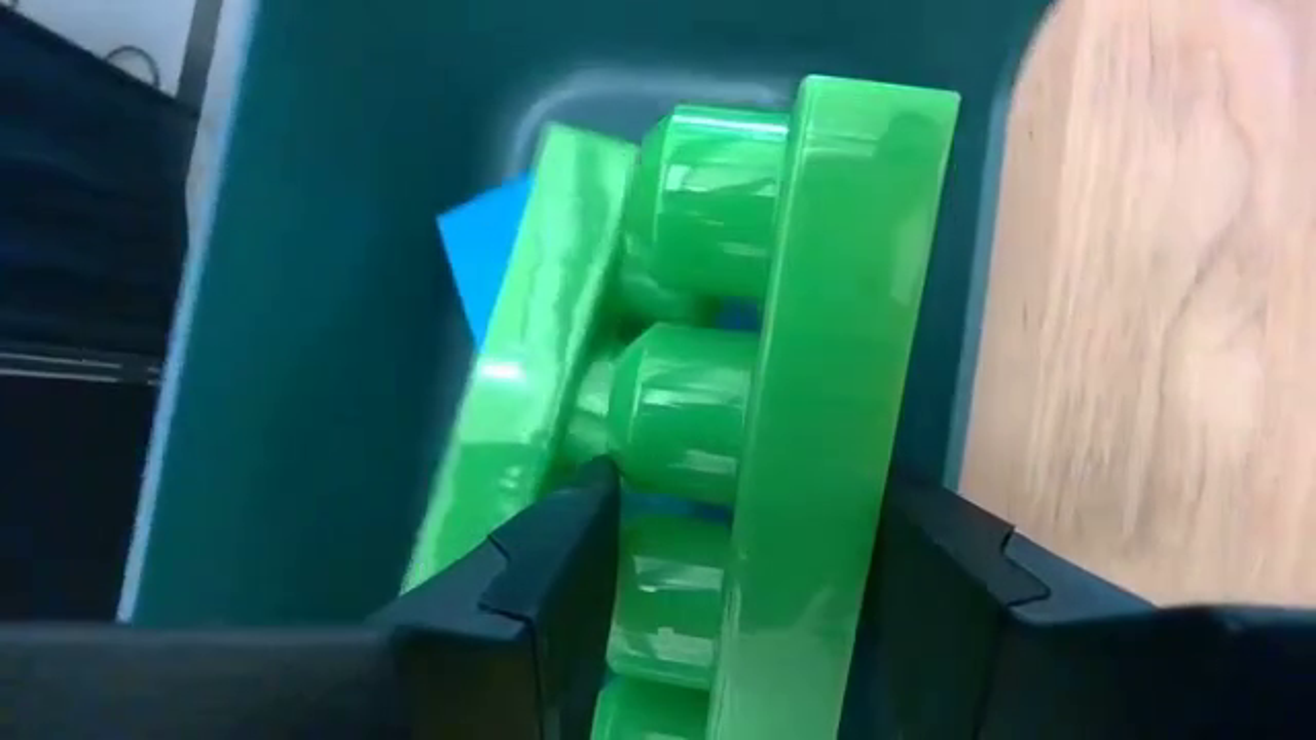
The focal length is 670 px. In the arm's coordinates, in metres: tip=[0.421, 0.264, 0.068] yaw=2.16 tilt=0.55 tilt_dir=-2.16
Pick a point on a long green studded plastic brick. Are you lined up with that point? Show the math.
Long green studded plastic brick: at (811, 391)
Spot straight below the gripper: (725, 493)
Offset right in the image: about 0.015 m
Offset up in the image: about 0.013 m
Image right, in the arm's axes = (cos(yaw), sin(yaw)) = (cos(2.16), sin(2.16)) = (-0.556, 0.831)
Image up, in the arm's axes = (-sin(yaw), cos(yaw)) = (-0.831, -0.556)
Move = offset right * image right + offset up * image up = 0.015 * (-0.556, 0.831) + 0.013 * (-0.831, -0.556) = (-0.019, 0.005) m
New position = tip + move = (0.421, 0.264) + (-0.019, 0.005) = (0.402, 0.269) m
Distance to move = sqrt((-0.019)^2 + 0.005^2) = 0.01965 m
Lined up (within 0.02 m)? 0.01965 < 0.02, so yes
